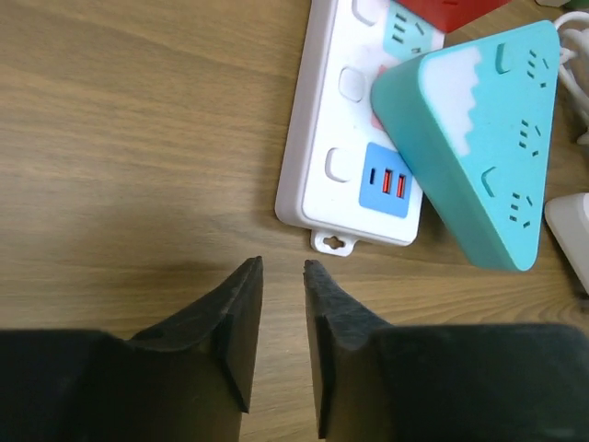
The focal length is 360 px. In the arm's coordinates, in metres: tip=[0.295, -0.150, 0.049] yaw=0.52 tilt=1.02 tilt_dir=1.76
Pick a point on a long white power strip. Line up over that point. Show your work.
Long white power strip: pixel (348, 189)
Spot straight below the gripper: (249, 261)
Offset right in the picture ~ 0.041 m
Offset up in the picture ~ 0.035 m
Picture right, in the arm's axes = (cos(yaw), sin(yaw)) = (cos(0.52), sin(0.52)) = (0.868, 0.497)
Picture up, in the arm's axes = (-sin(yaw), cos(yaw)) = (-0.497, 0.868)
Move = offset right * picture right + offset up * picture up = 0.041 * (0.868, 0.497) + 0.035 * (-0.497, 0.868) = (0.018, 0.051) m
Target = tip + move = (0.295, -0.150) + (0.018, 0.051) = (0.313, -0.099) m
Distance to move = sqrt(0.018**2 + 0.051**2) = 0.054 m
Lined up before the move (within 0.02 m)? 0.054 >= 0.02, so no
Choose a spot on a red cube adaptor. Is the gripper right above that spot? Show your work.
Red cube adaptor: pixel (448, 16)
Spot straight below the gripper: (249, 261)
Offset right in the picture ~ 0.099 m
Offset up in the picture ~ 0.133 m
Picture right, in the arm's axes = (cos(yaw), sin(yaw)) = (cos(0.52), sin(0.52)) = (0.868, 0.497)
Picture up, in the arm's axes = (-sin(yaw), cos(yaw)) = (-0.497, 0.868)
Move = offset right * picture right + offset up * picture up = 0.099 * (0.868, 0.497) + 0.133 * (-0.497, 0.868) = (0.020, 0.165) m
Target = tip + move = (0.295, -0.150) + (0.020, 0.165) = (0.315, 0.015) m
Distance to move = sqrt(0.020**2 + 0.165**2) = 0.166 m
Lined up (within 0.02 m)? 0.166 >= 0.02, so no
